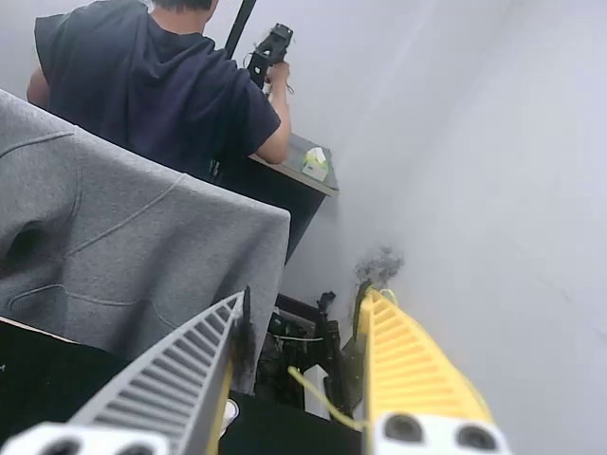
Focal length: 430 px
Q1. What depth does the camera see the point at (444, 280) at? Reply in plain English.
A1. 1.31 m from the camera.

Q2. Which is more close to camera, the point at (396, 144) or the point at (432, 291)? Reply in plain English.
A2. The point at (432, 291) sits closer.

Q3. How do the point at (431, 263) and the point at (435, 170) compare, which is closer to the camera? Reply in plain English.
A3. It's the point at (431, 263).

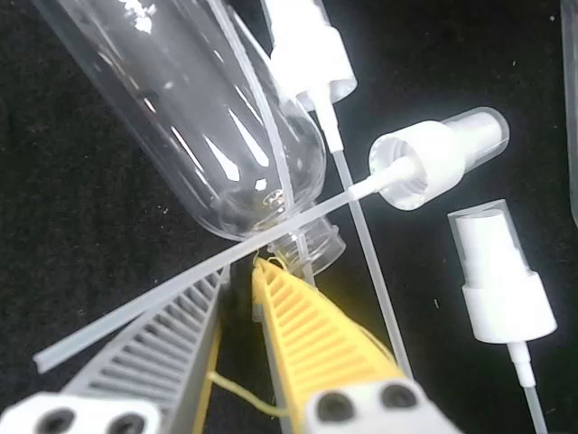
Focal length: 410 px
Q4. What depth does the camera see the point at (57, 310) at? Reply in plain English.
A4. 0.13 m from the camera.

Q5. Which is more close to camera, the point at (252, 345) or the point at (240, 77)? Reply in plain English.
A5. The point at (240, 77) sits closer.

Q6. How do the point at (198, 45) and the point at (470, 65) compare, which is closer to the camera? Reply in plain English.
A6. It's the point at (198, 45).

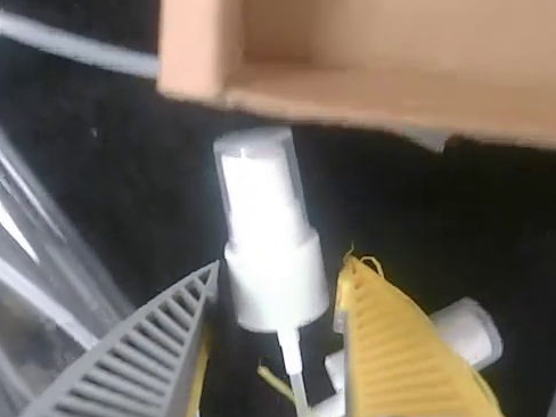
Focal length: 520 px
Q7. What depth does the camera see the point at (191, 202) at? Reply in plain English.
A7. 0.13 m from the camera.

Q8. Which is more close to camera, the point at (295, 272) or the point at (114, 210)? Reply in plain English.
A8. The point at (295, 272) sits closer.

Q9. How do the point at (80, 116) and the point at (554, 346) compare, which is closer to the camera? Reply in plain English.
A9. It's the point at (80, 116).

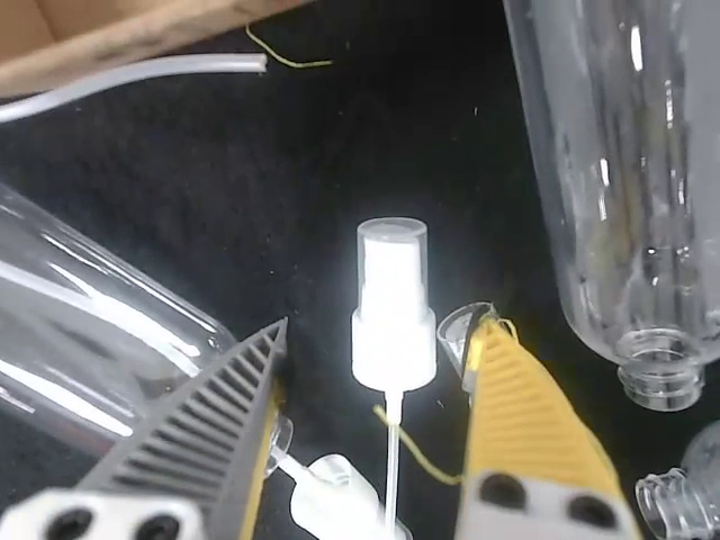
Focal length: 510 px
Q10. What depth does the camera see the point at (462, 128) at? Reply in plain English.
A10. 0.13 m from the camera.

